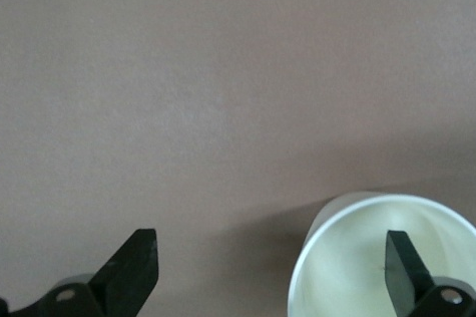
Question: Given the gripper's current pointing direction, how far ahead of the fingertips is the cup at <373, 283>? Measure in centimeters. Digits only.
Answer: 4.2

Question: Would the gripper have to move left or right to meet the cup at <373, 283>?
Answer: right

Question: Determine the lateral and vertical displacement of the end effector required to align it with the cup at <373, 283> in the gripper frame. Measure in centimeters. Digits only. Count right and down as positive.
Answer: (5.2, 3.8)

